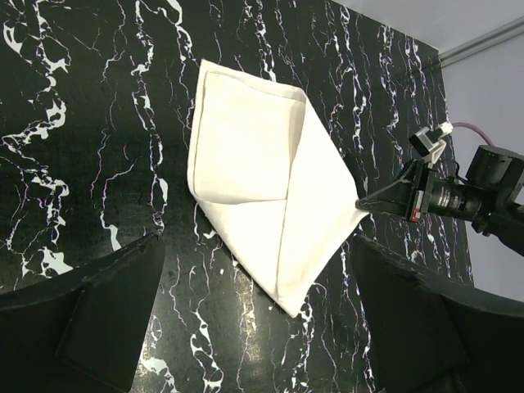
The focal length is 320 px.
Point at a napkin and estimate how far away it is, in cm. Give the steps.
Pixel: (270, 180)
Edge pixels: (200, 67), (324, 264)
Apparent span = sqrt((324 - 200)^2 + (264 - 67)^2) = 233 px
True span: about 32.4 cm
Distance = focal length * true span / apparent span = 320 * 32.4 / 233 = 44.5 cm
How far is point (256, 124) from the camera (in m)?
0.446
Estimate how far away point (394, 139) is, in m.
0.651
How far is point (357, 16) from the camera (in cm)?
62.6
